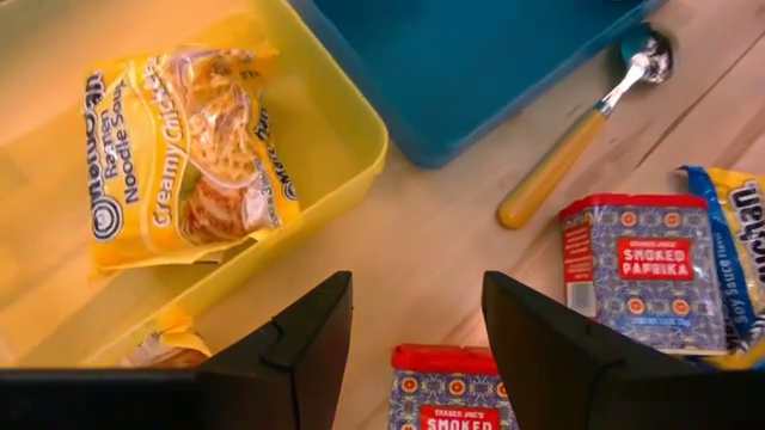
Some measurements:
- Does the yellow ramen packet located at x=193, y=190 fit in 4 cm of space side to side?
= no
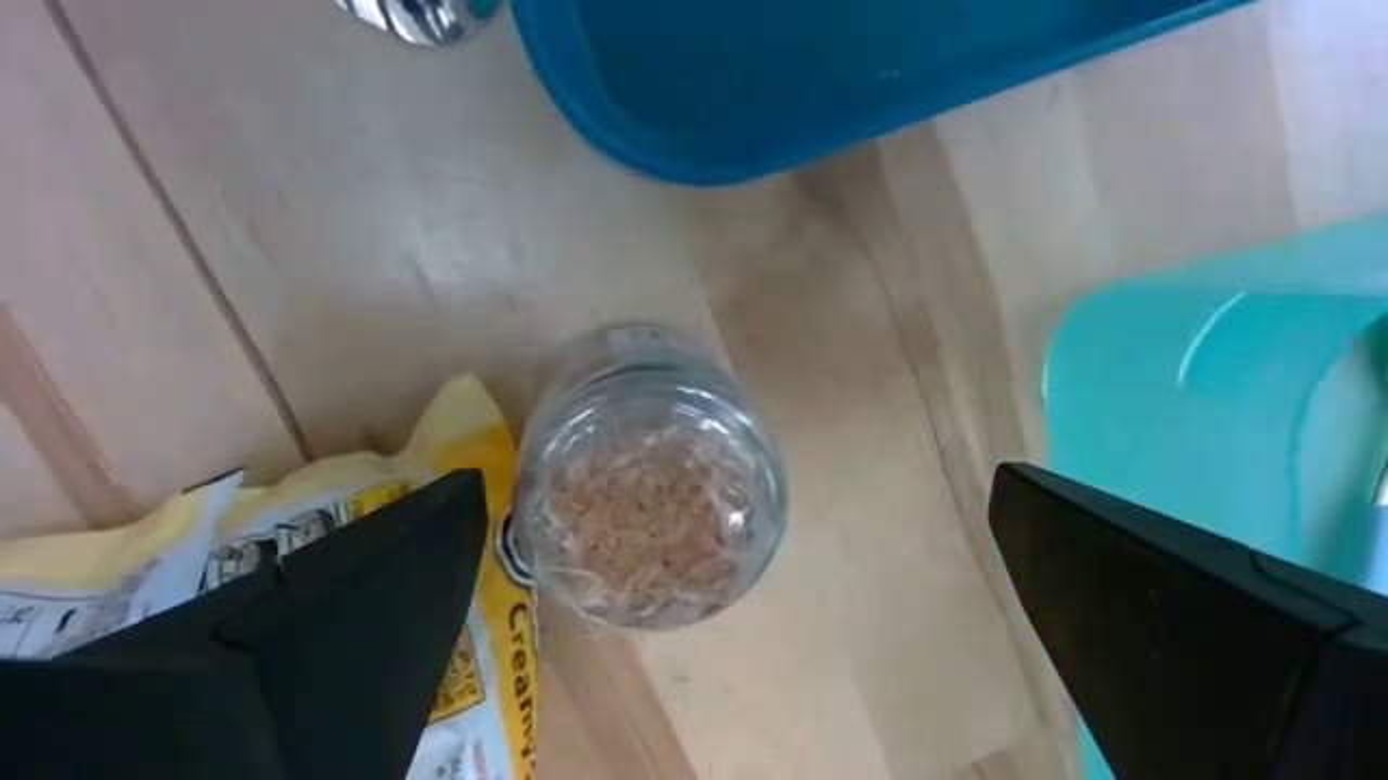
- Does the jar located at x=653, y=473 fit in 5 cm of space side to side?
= yes
